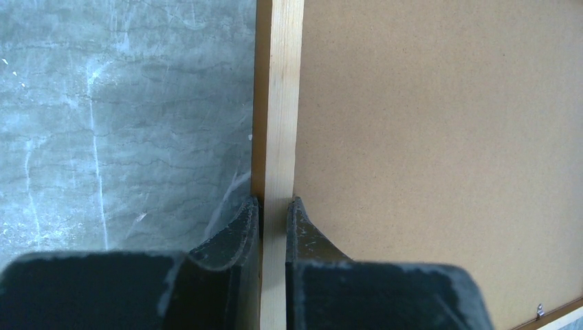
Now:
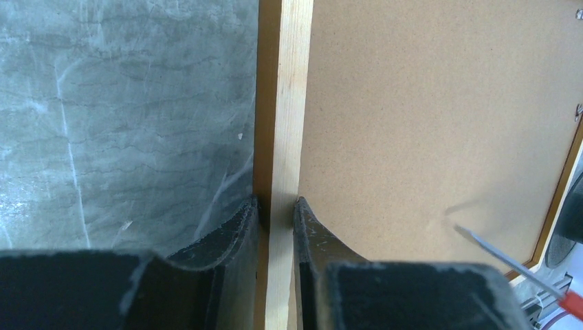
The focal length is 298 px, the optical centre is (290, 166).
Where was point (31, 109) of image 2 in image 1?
[65, 104]
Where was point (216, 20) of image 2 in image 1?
[228, 30]
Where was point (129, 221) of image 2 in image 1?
[143, 213]
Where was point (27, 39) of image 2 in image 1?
[67, 45]
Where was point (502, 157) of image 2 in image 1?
[532, 171]
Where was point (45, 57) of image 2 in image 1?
[79, 60]
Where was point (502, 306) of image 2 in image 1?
on the gripper
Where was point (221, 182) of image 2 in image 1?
[232, 181]
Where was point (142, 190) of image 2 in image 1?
[157, 184]
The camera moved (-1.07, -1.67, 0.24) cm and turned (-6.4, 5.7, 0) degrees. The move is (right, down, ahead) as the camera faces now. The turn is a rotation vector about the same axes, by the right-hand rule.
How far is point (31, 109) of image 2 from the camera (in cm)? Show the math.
In image 1: (65, 104)
Lens distortion: small
Without the rotation = (65, 104) rotated by (6.4, -5.7, 0) degrees = (6, 61)
Shift in y = 61 - 109 = -48 px
Pixels from centre = 61 - 166 = -105 px
Depth = (focal length · move down - pixels from centre · move ahead) / shift = (298 · (-1.67) - (-105) · 0.24) / (-48) = (-497.66 - (-25.2)) / (-48) = -472.46 / (-48) = 9.8 cm
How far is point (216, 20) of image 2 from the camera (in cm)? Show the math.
In image 1: (228, 30)
Lens distortion: small
Without the rotation = (228, 30) rotated by (6.4, -5.7, 0) degrees = (191, -17)
Shift in y = -17 - 20 = -37 px
Pixels from centre = -17 - 166 = -183 px
Depth = (focal length · move down - pixels from centre · move ahead) / shift = (298 · (-1.67) - (-183) · 0.24) / (-37) = (-497.66 - (-43.92)) / (-37) = -453.74 / (-37) = 12.3 cm
